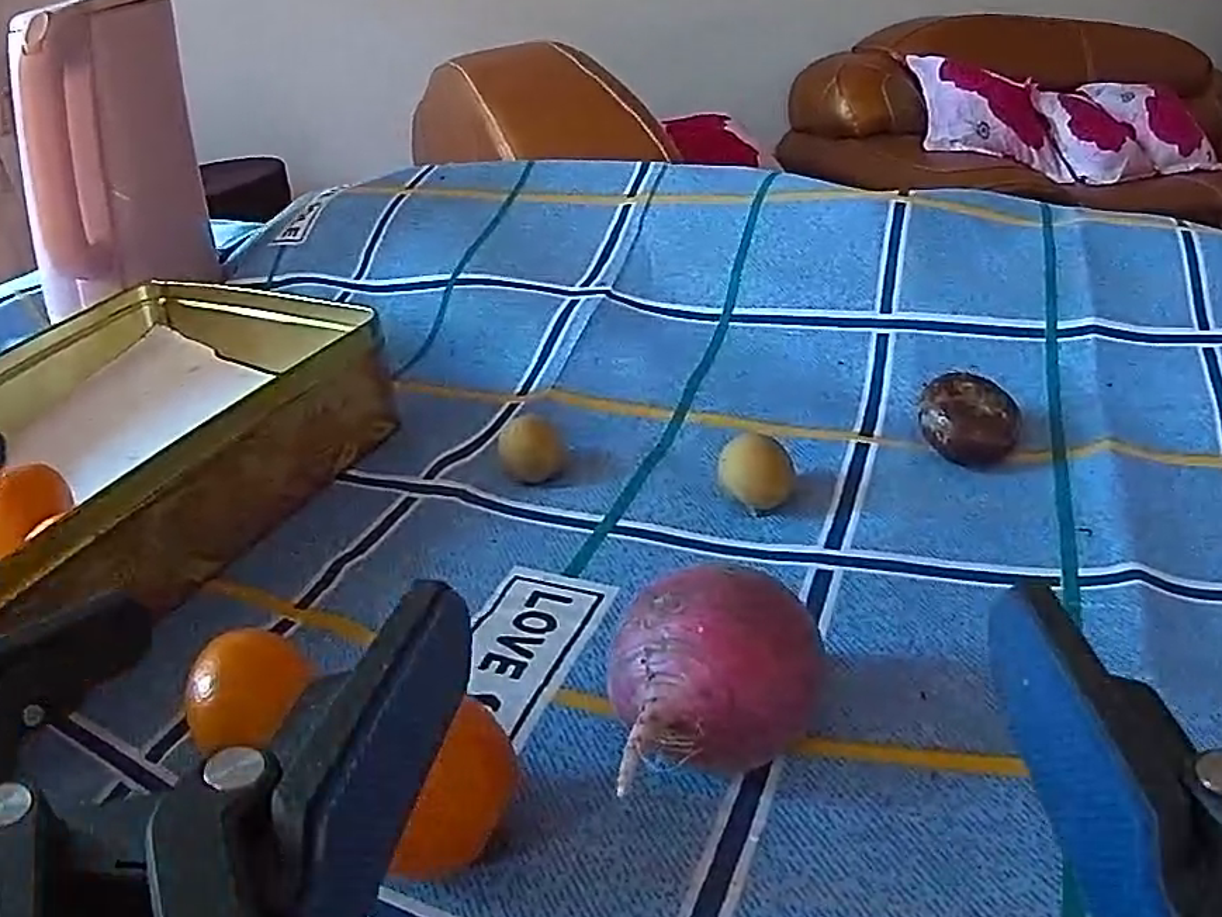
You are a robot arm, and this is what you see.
Question: Taking the top-left corner as the origin, which would have the minimum y pixel coordinate, the dark brown fruit at column 968, row 415 or the pink kettle?
Answer: the pink kettle

Question: Cutting the print down the middle and keeping only the right piece, would you still have most of the pink kettle?
Answer: no

Question: If you guide a person facing the camera toward the pink kettle by clock directions, with 12 straight ahead, is it closer to 9 o'clock or 3 o'clock?
Answer: 3 o'clock

Question: Which of the pink kettle or the dark brown fruit at column 968, row 415 sits with a smaller gap to the image's upper border?
Answer: the pink kettle

